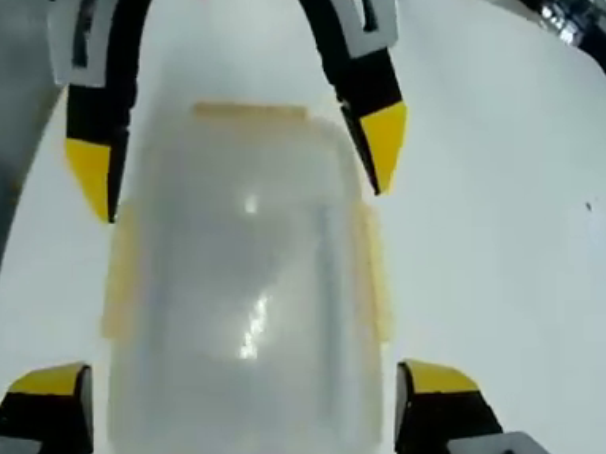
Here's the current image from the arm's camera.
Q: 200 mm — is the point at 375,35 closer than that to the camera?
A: Yes.
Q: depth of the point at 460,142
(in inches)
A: 11.5 in.
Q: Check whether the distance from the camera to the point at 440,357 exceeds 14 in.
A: No.
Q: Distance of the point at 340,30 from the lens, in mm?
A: 103 mm.
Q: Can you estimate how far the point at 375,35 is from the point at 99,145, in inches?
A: 4.5 in.
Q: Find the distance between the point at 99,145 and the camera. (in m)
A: 0.111 m.
